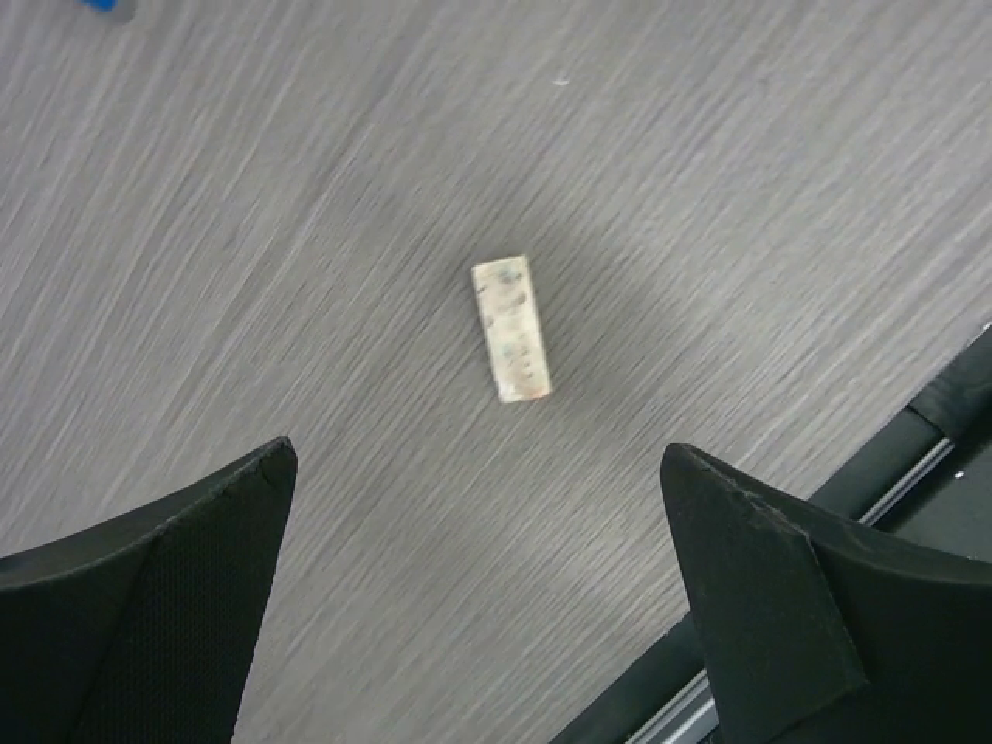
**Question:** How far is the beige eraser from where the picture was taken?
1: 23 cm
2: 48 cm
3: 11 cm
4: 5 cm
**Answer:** 1

